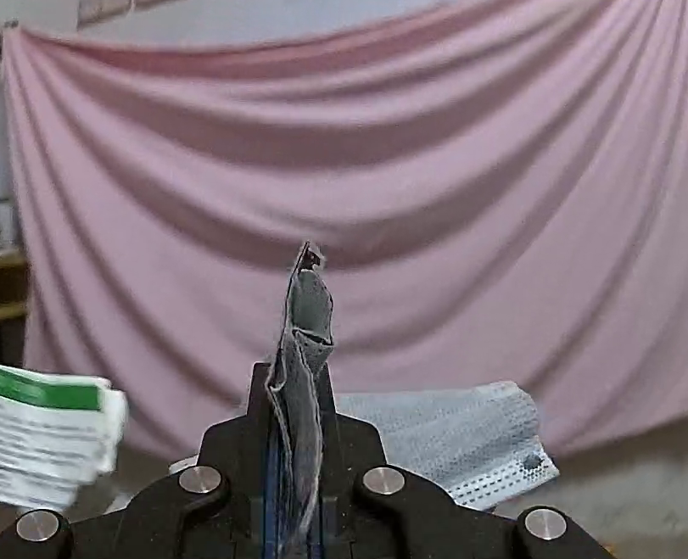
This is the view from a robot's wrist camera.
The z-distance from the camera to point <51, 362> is 119.6 centimeters.
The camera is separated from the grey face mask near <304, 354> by 10.0 centimeters.
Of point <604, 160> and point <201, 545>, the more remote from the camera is point <604, 160>.
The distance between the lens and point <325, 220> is 106.6 centimeters.
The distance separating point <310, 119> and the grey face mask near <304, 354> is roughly 101.1 centimeters.
